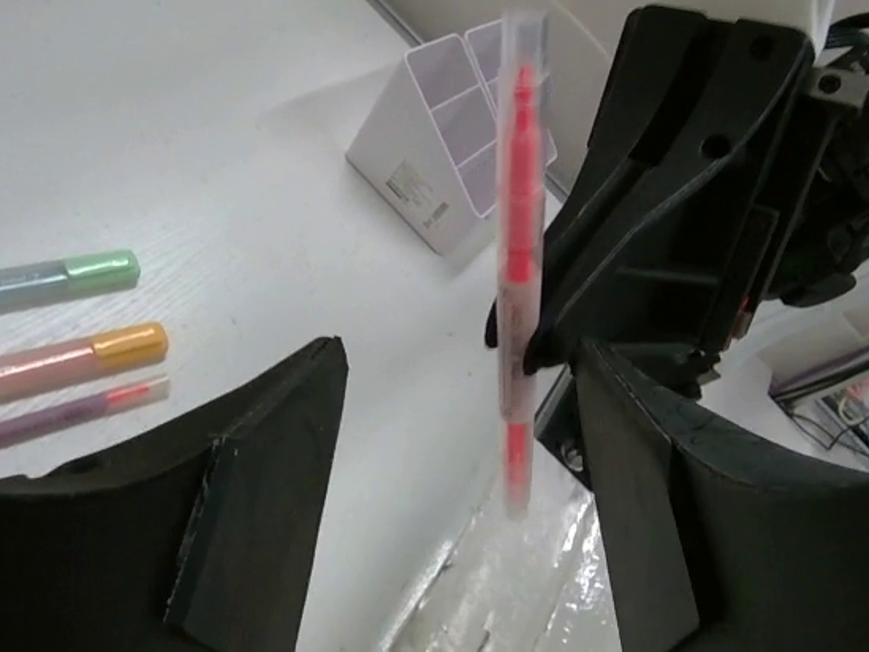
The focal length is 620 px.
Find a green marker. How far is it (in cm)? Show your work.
Location: (38, 284)
Endpoints: (51, 261), (58, 300)
Size in the image = √((58 - 51)² + (300 - 261)²) = 40 px
Physical size ≈ 2.5 cm
Distance = focal length · physical size / size in the image = 620 · 2.5 / 40 = 38.8 cm
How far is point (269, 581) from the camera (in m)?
0.10
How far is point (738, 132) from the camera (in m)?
0.17
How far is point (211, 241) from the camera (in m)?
0.48
